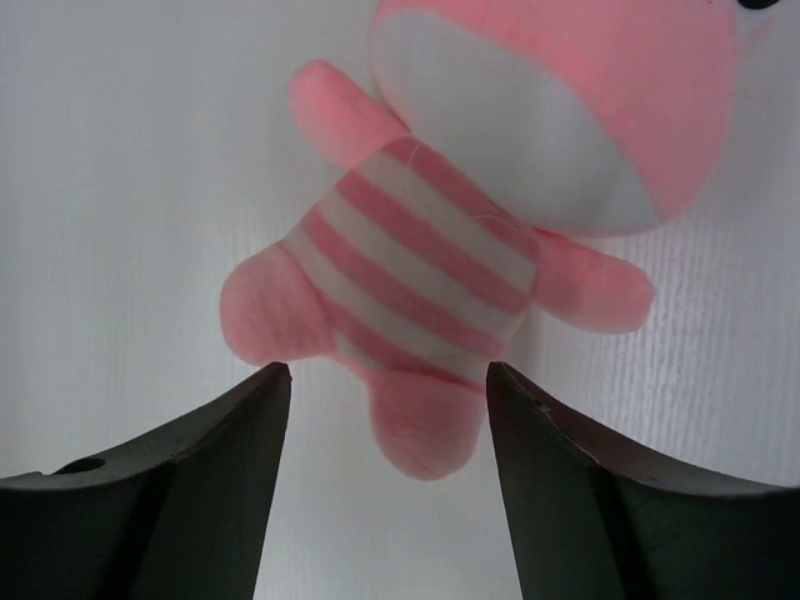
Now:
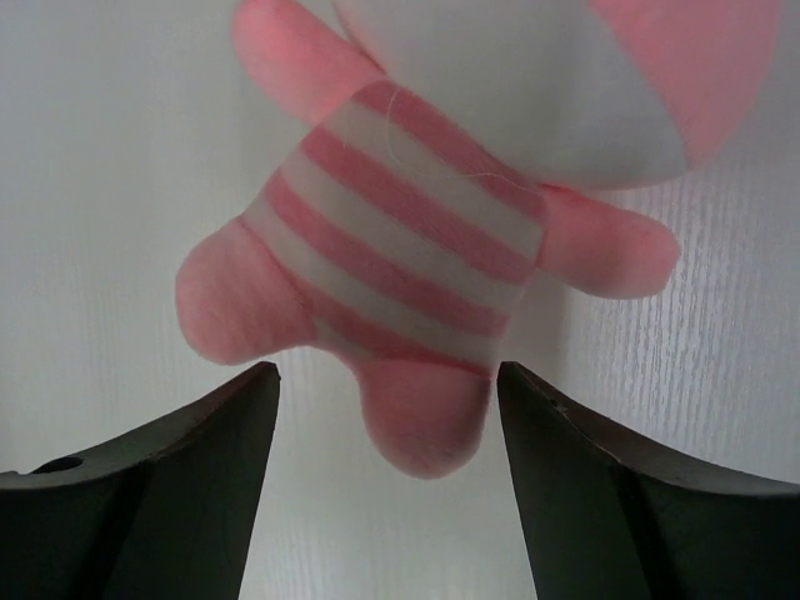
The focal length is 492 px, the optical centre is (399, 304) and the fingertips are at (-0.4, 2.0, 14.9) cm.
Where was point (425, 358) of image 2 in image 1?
[429, 372]
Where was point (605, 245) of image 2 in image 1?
[590, 284]
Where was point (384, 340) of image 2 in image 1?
[393, 353]
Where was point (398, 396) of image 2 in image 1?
[402, 404]
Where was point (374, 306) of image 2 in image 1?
[387, 323]
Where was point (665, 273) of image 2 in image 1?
[643, 311]
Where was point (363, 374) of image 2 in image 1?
[372, 383]
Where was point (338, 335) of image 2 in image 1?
[353, 347]
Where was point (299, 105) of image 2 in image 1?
[337, 153]
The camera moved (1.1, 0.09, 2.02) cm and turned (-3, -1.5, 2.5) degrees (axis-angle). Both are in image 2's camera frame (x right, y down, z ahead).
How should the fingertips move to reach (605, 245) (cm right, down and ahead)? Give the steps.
In image 1: (590, 284)
Lens distortion: small
With the camera's turn undone = (590, 284) rotated by (3, 1.5, -2.5) degrees = (604, 249)
Shift in y = 249 − 245 = 4 px, too small to triangulate
Depth by eye ≈ 12.9 cm
Right of the camera = (x − centre x) × depth / focal length = (605 − 399) × 12.9 / 492 = 5.4 cm
Down from the camera = (y − centre y) × depth / focal length = (245 − 304) × 12.9 / 492 = -1.5 cm
From the fingertips = (right, down, depth) − fingertips = (5.4, -1.5, 12.9) − (-0.4, 2.0, 14.9) = (5.8, -3.5, -2.0) cm
Between the fingers? no
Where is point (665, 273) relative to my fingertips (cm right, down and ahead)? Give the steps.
In image 1: (643, 311)
Lens distortion: small
With the camera's turn undone = (643, 311) rotated by (3, 1.5, -2.5) degrees = (659, 274)
Shift in x = 659 − 665 = -6 px, too small to triangulate
Depth by eye ≈ 13.3 cm
Right of the camera = (x − centre x) × depth / focal length = (665 − 399) × 13.3 / 492 = 7.2 cm
Down from the camera = (y − centre y) × depth / focal length = (273 − 304) × 13.3 / 492 = -0.8 cm
From the fingertips = (right, down, depth) − fingertips = (7.2, -0.8, 13.3) − (-0.4, 2.0, 14.9) = (7.6, -2.8, -1.6) cm
Between the fingers? no
